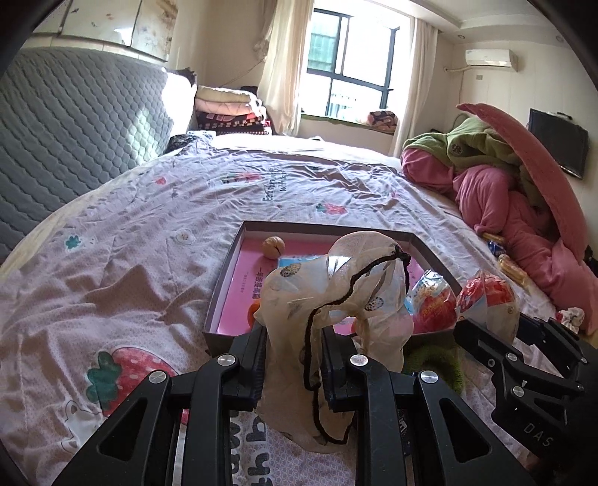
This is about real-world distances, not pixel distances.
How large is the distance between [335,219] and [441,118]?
11.193 feet

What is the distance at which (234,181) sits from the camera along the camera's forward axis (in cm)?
57.0

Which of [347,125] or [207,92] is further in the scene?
[347,125]

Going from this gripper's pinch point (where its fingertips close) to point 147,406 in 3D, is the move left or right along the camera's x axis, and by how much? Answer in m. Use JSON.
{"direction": "left", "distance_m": 0.043}

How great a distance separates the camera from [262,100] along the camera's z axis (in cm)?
210.9

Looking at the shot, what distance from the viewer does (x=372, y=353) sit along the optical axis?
0.094 metres

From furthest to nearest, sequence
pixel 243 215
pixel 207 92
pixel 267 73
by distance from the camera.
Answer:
1. pixel 267 73
2. pixel 207 92
3. pixel 243 215

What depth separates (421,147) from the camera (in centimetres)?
87.6

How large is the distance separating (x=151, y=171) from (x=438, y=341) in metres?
0.800

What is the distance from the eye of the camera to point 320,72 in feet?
8.577

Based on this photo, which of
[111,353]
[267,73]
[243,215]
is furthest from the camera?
[267,73]

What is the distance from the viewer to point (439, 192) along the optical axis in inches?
32.65

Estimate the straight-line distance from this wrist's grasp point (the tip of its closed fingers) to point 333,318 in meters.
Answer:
0.044

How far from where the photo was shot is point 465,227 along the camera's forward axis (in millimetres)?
567

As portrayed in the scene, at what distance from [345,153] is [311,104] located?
2377 mm

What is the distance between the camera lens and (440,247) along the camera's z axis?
0.420 meters

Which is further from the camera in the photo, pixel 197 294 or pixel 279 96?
pixel 279 96

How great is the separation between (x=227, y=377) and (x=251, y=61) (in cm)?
292.2

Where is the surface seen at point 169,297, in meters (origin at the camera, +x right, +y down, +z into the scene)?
(-0.150, 0.048, 0.243)

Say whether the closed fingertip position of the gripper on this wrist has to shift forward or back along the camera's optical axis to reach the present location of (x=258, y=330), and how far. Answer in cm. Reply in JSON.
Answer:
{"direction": "back", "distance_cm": 3.6}

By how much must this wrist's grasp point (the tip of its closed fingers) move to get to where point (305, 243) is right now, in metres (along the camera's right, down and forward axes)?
(0.017, -0.055, 0.235)

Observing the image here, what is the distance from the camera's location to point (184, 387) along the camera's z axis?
0.204ft

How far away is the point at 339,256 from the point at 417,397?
0.207ft

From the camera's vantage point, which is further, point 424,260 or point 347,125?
point 347,125

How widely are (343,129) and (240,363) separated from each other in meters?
3.024

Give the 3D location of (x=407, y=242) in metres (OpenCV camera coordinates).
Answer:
(0.203, -0.026, 0.381)

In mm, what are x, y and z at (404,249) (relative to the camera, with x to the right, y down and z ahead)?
(193, -13, 378)
